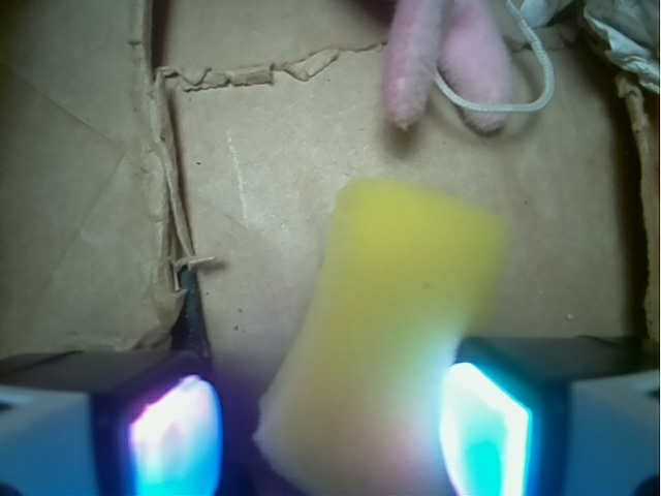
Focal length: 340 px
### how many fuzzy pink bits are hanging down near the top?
two

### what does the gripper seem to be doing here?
picking up a yellow sponge

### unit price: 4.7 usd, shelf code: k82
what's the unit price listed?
4.7 usd

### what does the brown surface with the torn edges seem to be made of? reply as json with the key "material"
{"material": "cardboard"}

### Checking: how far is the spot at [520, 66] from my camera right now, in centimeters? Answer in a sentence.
Looking through the camera, the spot at [520, 66] is about 7.5 centimeters away.

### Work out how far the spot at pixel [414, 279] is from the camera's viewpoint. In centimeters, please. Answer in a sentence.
From the lens, the spot at pixel [414, 279] is about 7.2 centimeters away.

